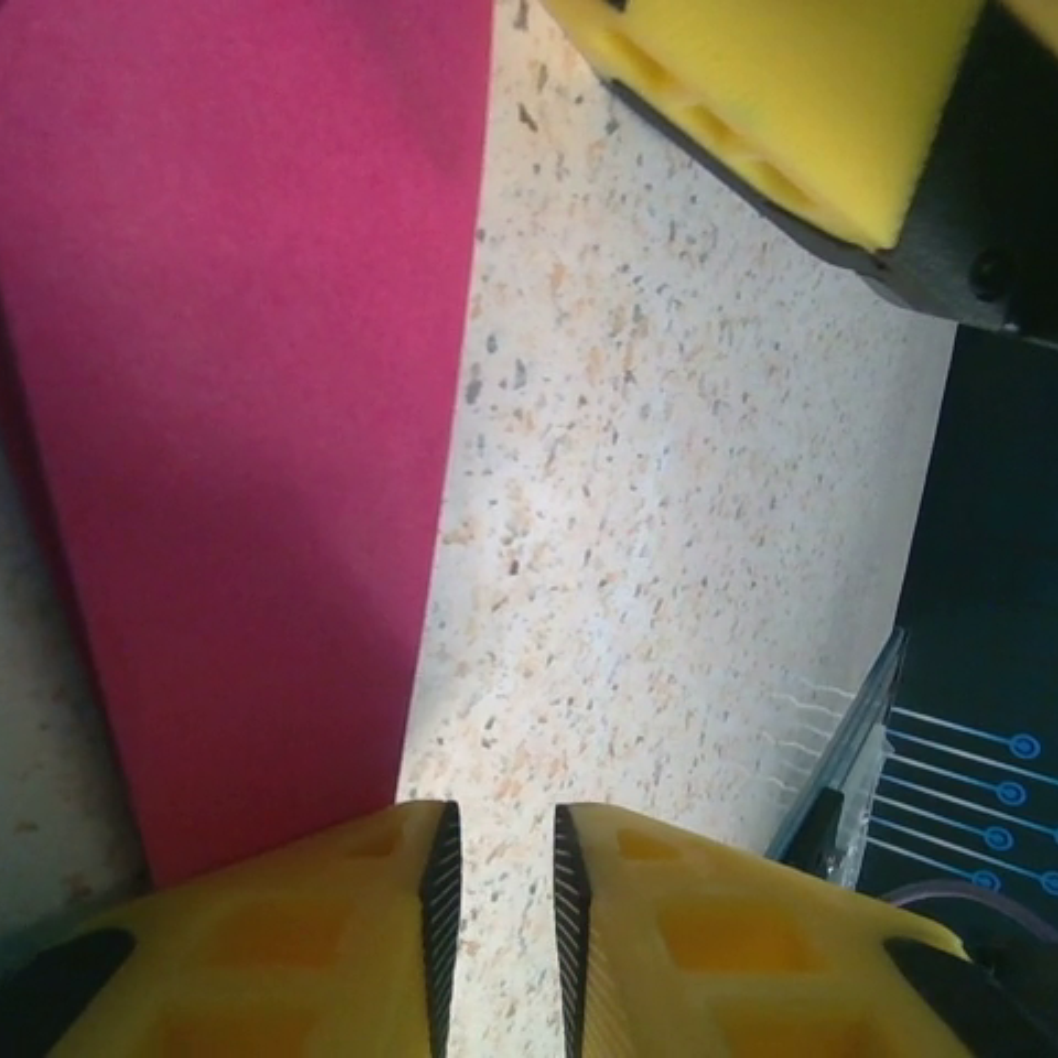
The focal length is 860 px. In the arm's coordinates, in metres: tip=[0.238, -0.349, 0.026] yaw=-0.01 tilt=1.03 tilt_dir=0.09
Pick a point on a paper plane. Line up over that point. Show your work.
Paper plane: pixel (232, 444)
Where the gripper would land: (387, 790)
Gap right in the image ~ -0.019 m
Gap up in the image ~ 0.048 m
Image right, in the arm's axes = (cos(yaw), sin(yaw)) = (cos(-0.01), sin(-0.01)) = (1.000, -0.010)
Image up, in the arm's axes = (-sin(yaw), cos(yaw)) = (0.010, 1.000)
Move = gap right * image right + gap up * image up = -0.019 * (1.000, -0.010) + 0.048 * (0.010, 1.000) = (-0.019, 0.048) m
New position = tip + move = (0.238, -0.349) + (-0.019, 0.048) = (0.219, -0.301) m
Length of the move = sqrt((-0.019)**2 + 0.048**2) = 0.052 m
Already lined up (within 0.02 m)? 0.052 >= 0.02, so no
